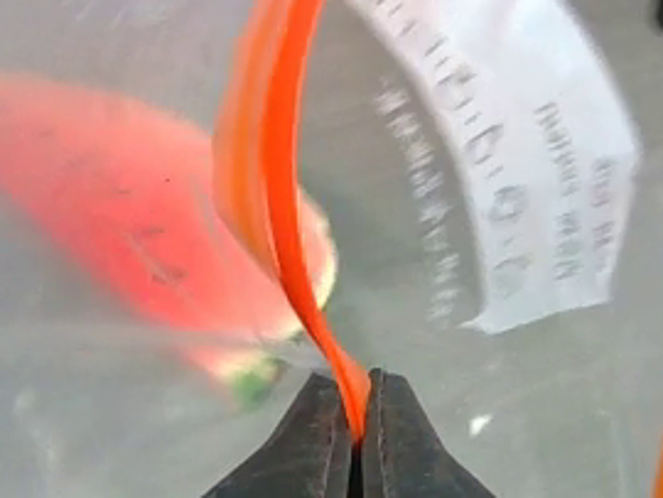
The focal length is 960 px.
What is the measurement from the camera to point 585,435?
1.478 feet

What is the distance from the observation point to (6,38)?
43.3 cm

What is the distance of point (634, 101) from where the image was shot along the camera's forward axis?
1.625ft

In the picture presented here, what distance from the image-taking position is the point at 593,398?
0.46 metres

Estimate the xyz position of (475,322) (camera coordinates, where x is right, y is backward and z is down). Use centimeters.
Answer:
(6.8, -45.3, 3.5)

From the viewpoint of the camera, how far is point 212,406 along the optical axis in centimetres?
38.3

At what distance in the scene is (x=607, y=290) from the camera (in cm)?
47.0

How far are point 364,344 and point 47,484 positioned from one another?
0.15 m

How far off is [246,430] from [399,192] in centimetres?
13.9

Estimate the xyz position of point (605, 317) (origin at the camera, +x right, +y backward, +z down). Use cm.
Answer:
(13.4, -46.6, 3.4)

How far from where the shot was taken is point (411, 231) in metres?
0.46

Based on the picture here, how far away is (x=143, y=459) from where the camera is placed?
379 mm

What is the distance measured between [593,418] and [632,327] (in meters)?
0.05

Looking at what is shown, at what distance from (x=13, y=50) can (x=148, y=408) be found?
0.17 metres

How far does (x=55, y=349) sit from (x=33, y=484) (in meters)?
0.06

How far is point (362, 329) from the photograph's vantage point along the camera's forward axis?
440mm

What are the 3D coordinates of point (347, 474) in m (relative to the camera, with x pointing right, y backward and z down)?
(0.002, -0.102, 0.024)
